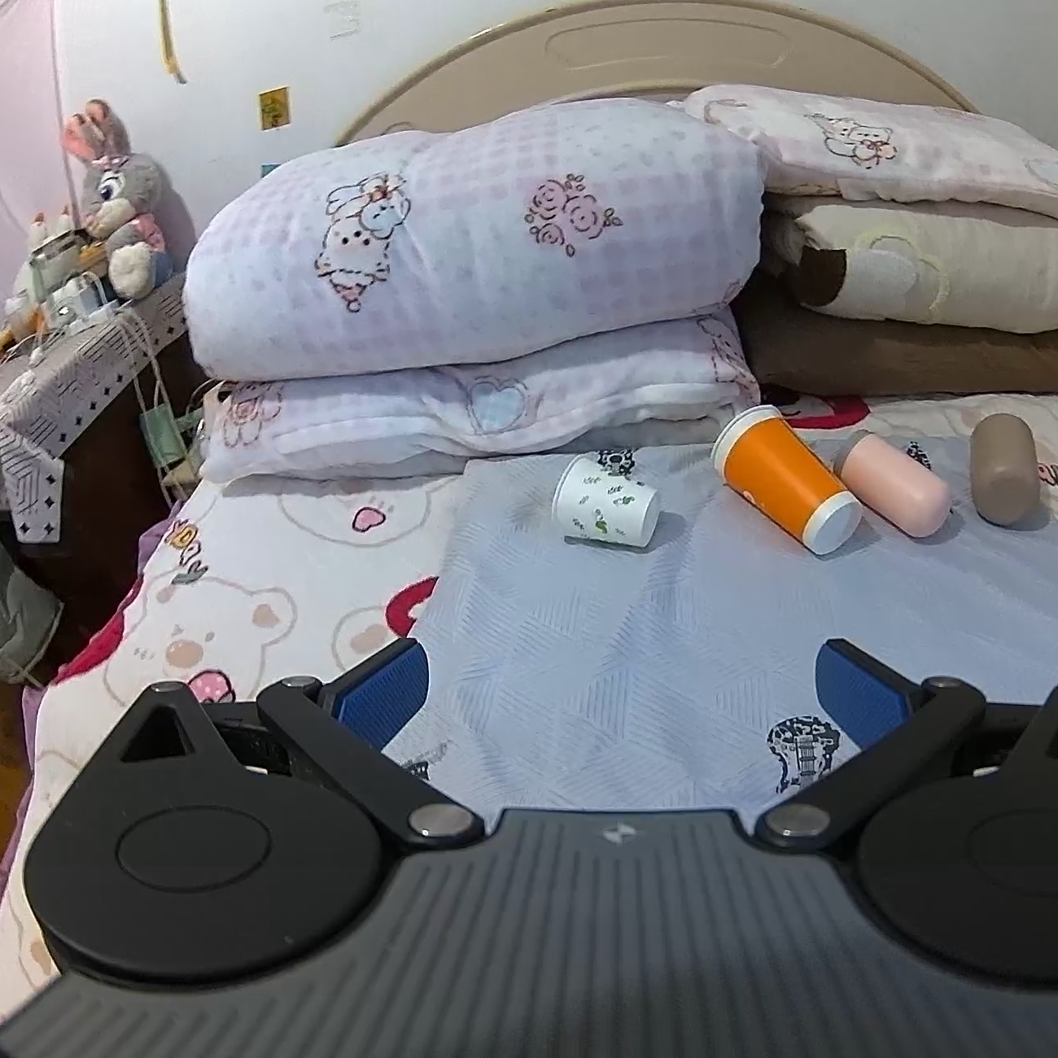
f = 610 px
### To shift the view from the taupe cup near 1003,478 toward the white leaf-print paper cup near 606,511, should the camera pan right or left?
left

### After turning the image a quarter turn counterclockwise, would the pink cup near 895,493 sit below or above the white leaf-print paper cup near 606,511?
above

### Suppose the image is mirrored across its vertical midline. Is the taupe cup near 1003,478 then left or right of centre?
left

